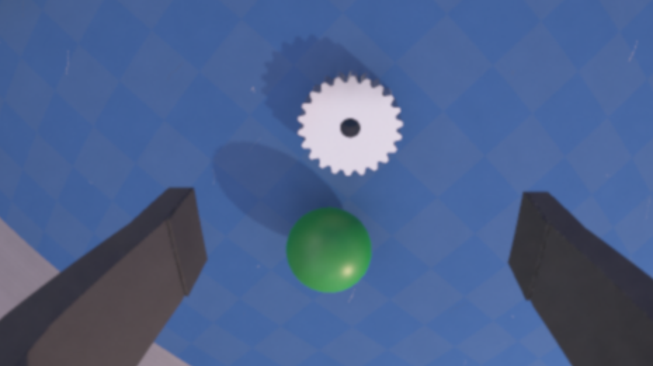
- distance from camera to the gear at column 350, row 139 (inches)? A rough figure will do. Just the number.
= 7
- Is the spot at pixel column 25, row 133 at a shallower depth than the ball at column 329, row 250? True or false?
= false
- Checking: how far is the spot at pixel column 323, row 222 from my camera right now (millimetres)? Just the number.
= 191
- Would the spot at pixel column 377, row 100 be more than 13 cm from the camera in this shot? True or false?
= true
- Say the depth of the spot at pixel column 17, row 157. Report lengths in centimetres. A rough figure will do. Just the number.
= 22
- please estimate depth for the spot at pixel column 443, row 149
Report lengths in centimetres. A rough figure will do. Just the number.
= 20
